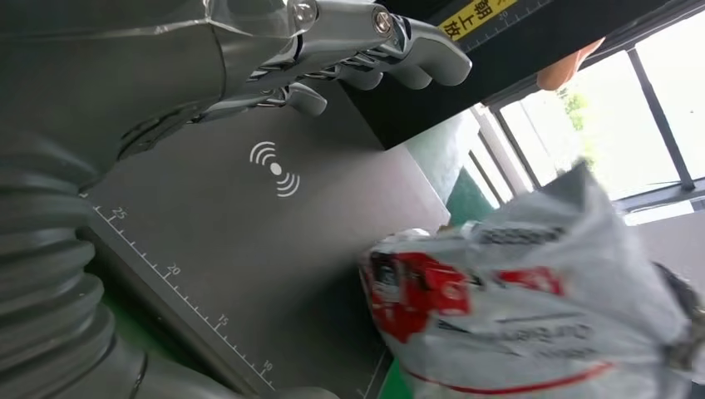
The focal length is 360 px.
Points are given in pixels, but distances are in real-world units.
Please estimate how far the point at column 353, row 94 lies from the point at column 479, row 51. 15.1 cm
distance from camera to the point at column 251, row 117? 31.0 cm
Seen from the camera, which is farther off, the point at column 353, row 94 or the point at column 479, row 51? The point at column 353, row 94
